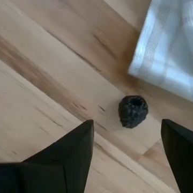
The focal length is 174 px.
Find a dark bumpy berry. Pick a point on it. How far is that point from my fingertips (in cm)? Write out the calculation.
Where the fingertips would meet: at (130, 126), depth ≈ 10.9 cm
Dark bumpy berry: at (132, 111), depth ≈ 12.6 cm
Ahead = object depth - fingertip depth = 12.6 - 10.9 = 1.7 cm
Right of the fingertips ≈ 0.4 cm
Down from the fingertips ≈ -0.8 cm
Straight-line distance = sqrt(ahead^2 + right^2 + down^2) = sqrt(1.7^2 + 0.4^2 + (-0.8)^2) = 1.9 cm
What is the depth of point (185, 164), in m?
0.08
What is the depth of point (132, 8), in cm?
12.2
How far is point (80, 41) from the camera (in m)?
0.13
